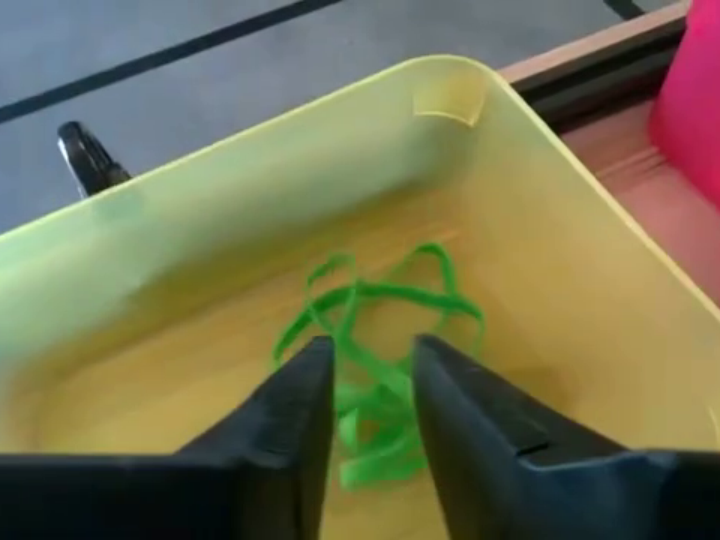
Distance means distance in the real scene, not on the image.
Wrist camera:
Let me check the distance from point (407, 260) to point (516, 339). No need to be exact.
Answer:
47 mm
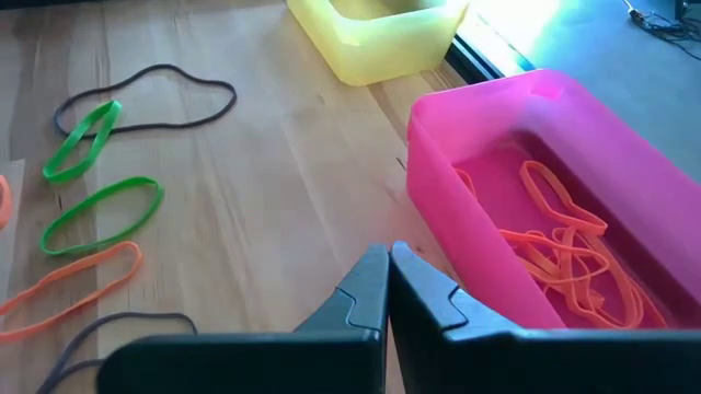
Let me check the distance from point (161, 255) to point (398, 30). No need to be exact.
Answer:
237 mm
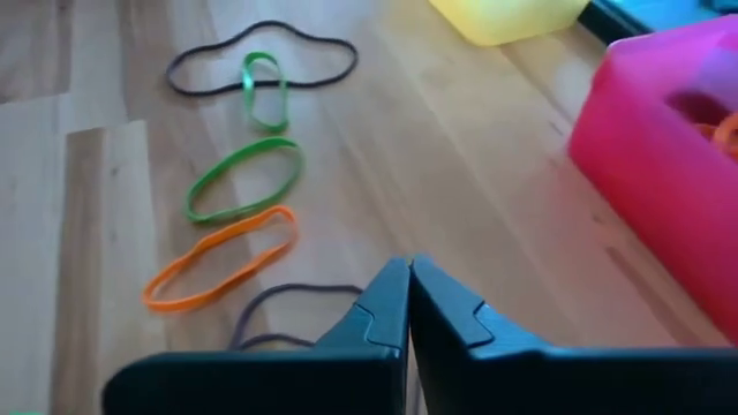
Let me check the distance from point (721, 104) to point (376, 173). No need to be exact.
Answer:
238 mm
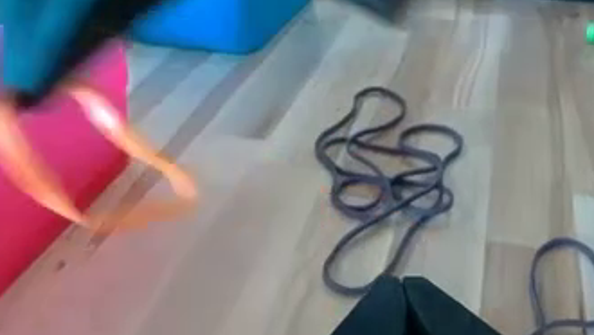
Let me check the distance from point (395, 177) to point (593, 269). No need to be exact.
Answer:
112 mm
